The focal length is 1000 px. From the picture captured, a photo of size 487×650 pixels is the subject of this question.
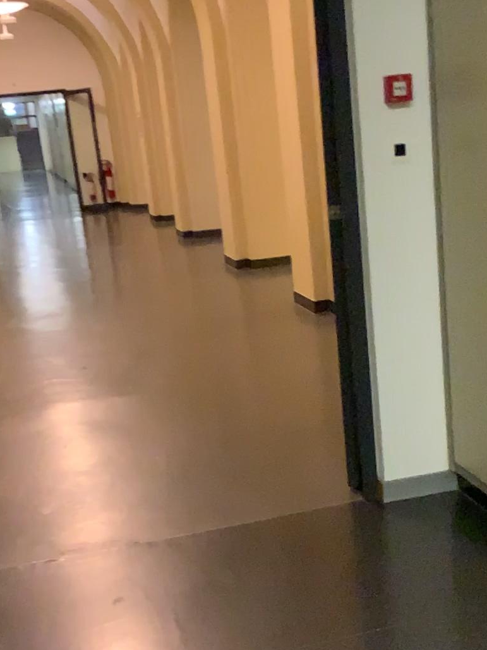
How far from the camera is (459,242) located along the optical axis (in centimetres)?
332

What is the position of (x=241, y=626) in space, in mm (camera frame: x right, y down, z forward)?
(-6, 892, 2929)

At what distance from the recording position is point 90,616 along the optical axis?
3.08m

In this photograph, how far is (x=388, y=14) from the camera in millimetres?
3382

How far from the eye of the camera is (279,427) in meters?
4.73

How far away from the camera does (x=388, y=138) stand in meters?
3.51

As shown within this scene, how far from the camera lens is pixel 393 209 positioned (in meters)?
3.58

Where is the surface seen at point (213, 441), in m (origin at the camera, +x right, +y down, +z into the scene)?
(-0.14, 0.54, 4.63)

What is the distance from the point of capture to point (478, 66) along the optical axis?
308 cm

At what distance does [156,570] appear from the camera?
3383 mm

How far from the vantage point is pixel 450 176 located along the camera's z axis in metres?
3.34

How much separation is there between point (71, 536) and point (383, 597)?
1292 mm

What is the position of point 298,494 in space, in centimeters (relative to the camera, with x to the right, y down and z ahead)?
(22, 67, 393)
